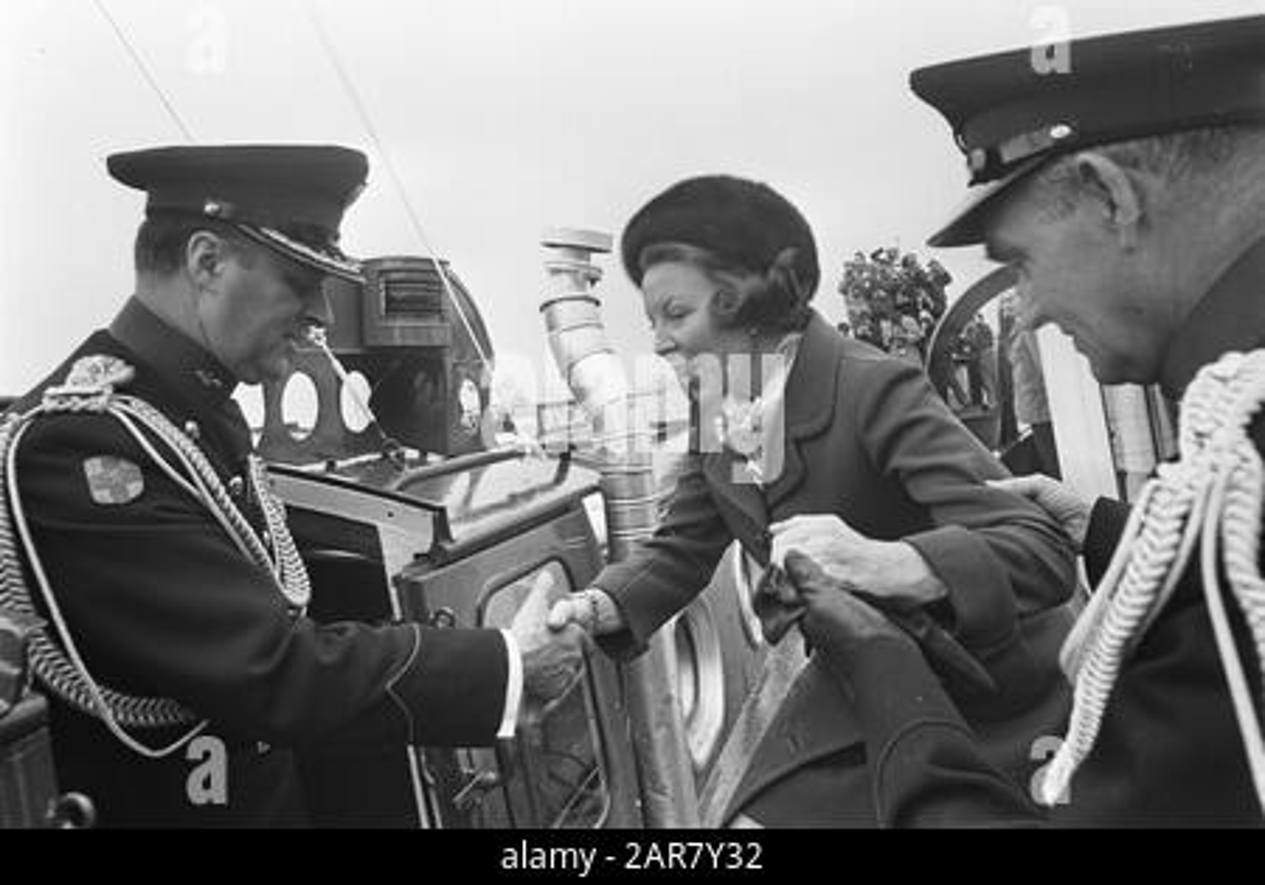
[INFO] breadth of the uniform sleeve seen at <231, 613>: 0.16 m
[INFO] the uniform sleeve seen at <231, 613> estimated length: 0.56 m
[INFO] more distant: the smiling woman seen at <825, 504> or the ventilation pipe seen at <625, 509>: the ventilation pipe
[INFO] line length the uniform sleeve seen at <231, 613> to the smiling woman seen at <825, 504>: 0.69 m
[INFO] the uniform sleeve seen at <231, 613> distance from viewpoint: 1.50 m
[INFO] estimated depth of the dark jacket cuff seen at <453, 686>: 1.62 m
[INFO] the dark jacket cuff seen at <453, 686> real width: 0.14 m
